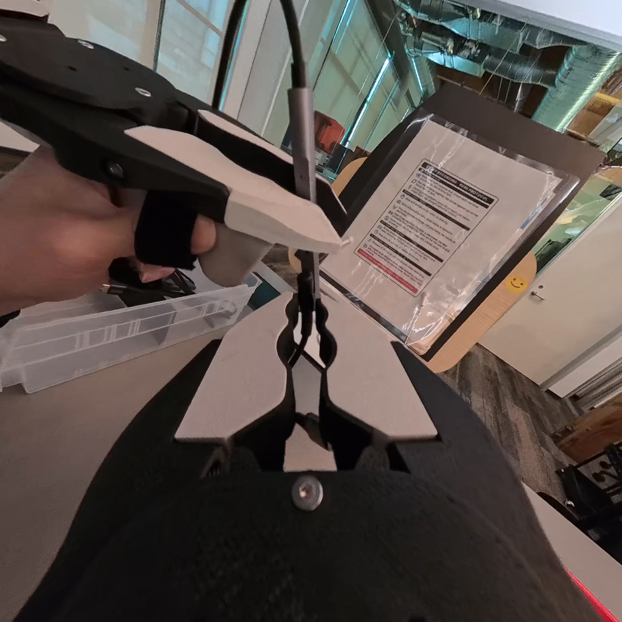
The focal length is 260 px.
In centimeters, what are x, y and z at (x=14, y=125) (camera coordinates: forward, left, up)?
(8.7, 9.9, 6.2)

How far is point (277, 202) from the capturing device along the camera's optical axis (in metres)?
0.106

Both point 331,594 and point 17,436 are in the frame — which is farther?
point 17,436

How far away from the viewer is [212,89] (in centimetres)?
269.9

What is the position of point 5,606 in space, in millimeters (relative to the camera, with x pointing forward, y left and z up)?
(166, 195, -188)

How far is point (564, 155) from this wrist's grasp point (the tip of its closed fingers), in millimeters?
519

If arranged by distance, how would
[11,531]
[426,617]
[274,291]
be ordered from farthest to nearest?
1. [274,291]
2. [11,531]
3. [426,617]

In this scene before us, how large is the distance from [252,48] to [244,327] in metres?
3.756

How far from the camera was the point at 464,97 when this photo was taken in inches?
17.82

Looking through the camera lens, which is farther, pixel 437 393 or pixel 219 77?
pixel 219 77

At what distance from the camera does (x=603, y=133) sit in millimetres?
2547

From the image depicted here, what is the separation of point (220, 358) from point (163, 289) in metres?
0.295

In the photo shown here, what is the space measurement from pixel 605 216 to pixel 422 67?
11.082ft

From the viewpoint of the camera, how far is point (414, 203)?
1.353 feet

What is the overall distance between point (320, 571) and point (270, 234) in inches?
4.05

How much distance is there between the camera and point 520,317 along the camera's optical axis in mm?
3325

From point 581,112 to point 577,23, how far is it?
251.2 centimetres

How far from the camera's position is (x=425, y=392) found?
0.075 metres

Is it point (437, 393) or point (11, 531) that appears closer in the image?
point (437, 393)

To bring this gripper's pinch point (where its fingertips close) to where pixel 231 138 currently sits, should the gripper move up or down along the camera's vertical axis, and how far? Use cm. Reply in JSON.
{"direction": "up", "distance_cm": 7.8}

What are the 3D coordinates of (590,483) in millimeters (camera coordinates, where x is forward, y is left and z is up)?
(1827, -1954, -1208)

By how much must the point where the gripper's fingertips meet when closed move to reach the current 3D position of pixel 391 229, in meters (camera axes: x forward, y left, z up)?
(0.279, -0.133, 0.126)

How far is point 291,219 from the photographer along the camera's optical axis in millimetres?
109

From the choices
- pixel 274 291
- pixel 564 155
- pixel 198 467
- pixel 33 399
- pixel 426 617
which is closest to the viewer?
pixel 426 617

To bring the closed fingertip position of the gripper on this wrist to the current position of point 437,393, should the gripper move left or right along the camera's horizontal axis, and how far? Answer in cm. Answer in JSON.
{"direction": "right", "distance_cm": 3.8}

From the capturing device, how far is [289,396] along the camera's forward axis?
75 millimetres

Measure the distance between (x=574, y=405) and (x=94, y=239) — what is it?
16.650ft
